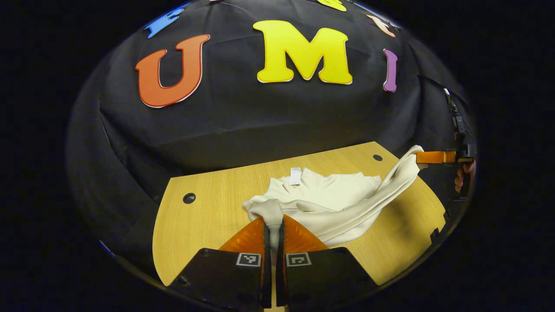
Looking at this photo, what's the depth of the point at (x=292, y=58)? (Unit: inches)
11.5 in
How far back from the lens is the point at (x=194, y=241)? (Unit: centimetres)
27.9 cm
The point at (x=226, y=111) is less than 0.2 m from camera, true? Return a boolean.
false
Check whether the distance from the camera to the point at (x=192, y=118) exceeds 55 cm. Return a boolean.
false
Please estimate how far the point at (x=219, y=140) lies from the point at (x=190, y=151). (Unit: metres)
0.122 m
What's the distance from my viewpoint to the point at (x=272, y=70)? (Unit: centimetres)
31.1 cm
